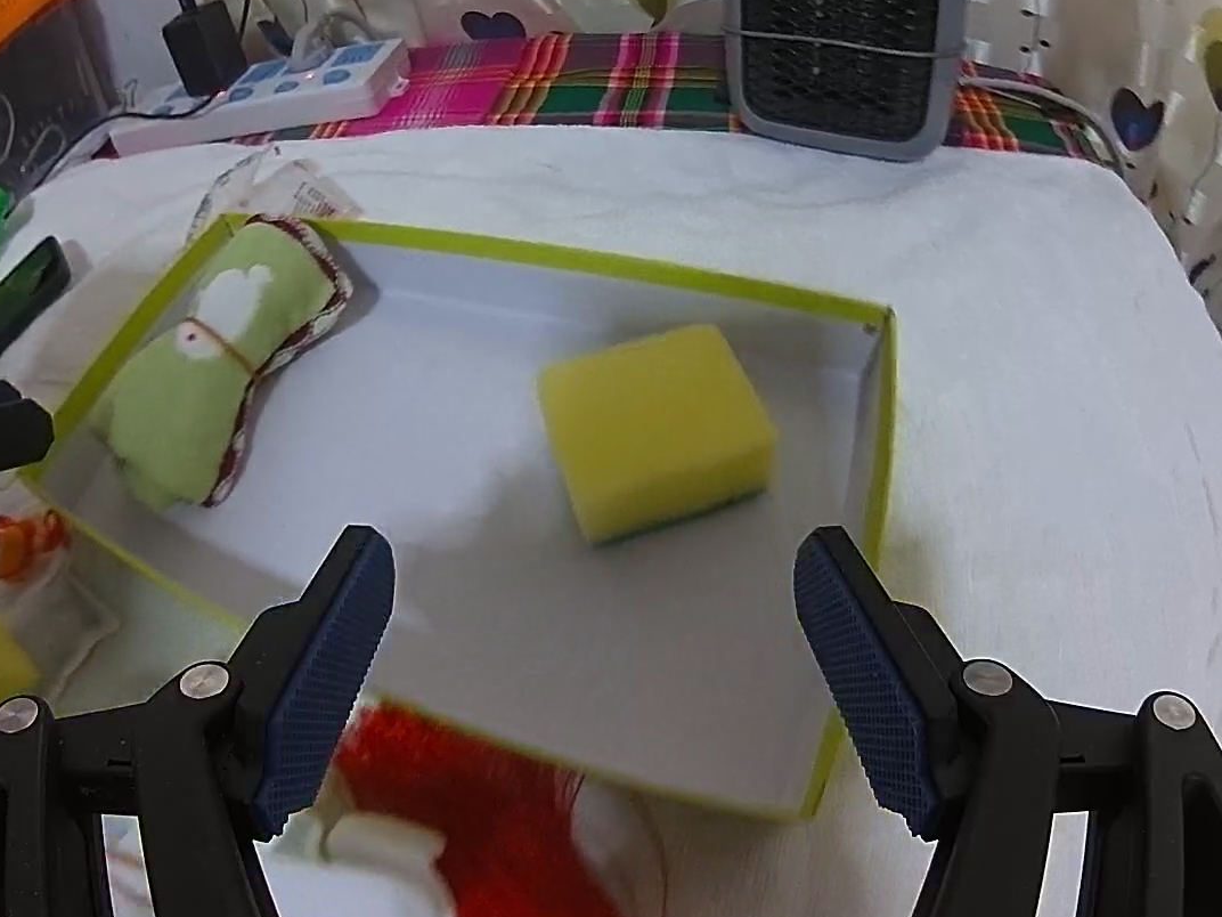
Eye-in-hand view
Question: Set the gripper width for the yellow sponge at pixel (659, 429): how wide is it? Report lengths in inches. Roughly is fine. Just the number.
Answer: 2

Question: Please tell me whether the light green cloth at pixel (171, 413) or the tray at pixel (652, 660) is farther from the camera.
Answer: light green cloth

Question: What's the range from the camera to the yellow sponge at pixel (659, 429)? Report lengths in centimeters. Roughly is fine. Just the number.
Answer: 19

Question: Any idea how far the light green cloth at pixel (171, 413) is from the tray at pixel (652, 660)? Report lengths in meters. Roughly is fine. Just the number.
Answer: 0.17

